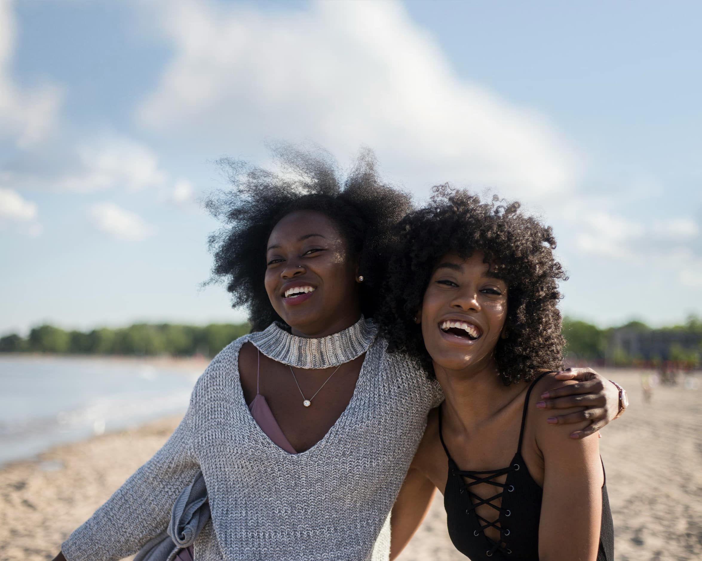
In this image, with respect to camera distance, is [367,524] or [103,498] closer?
[367,524]

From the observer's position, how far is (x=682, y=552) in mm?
6168

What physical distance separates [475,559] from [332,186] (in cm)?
212

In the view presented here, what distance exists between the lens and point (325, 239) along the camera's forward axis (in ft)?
10.3

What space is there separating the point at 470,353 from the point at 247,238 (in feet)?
5.90

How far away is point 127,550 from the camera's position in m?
3.26

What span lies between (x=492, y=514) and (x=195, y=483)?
1.52 metres

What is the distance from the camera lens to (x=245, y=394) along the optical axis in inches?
124

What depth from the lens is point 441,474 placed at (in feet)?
9.52

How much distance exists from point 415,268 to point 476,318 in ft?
1.34

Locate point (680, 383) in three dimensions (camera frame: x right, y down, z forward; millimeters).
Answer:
(22176, 6936, 40344)

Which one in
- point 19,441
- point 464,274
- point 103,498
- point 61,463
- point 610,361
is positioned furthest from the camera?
point 610,361

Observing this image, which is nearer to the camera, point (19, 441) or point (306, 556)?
point (306, 556)

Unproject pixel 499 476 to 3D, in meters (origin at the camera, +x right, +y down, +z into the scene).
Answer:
(0.63, 0.83, 2.54)

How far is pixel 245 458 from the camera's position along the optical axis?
9.41ft

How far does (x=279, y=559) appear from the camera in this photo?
273 cm

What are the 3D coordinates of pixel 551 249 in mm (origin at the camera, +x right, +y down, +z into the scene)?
(910, -143, 2711)

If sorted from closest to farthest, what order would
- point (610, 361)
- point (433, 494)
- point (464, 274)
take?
point (464, 274)
point (433, 494)
point (610, 361)

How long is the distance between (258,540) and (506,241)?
1.78 m

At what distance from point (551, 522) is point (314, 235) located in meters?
1.73

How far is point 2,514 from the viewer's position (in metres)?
8.55

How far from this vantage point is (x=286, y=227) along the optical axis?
126 inches

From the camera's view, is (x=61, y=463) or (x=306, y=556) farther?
(x=61, y=463)
